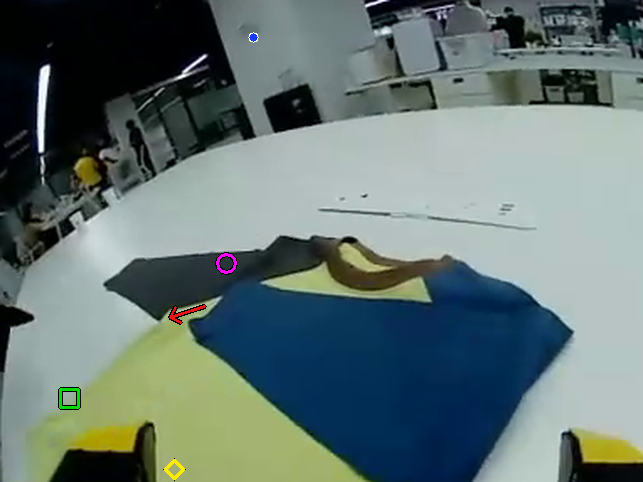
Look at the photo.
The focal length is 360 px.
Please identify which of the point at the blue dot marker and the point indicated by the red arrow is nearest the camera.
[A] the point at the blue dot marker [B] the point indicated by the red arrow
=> [B]
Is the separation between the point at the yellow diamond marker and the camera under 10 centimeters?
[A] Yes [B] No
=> [B]
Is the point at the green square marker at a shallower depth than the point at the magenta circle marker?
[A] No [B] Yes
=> [B]
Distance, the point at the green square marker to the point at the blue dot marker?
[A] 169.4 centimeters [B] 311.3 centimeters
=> [B]
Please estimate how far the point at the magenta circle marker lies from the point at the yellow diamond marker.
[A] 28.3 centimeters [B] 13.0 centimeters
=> [A]
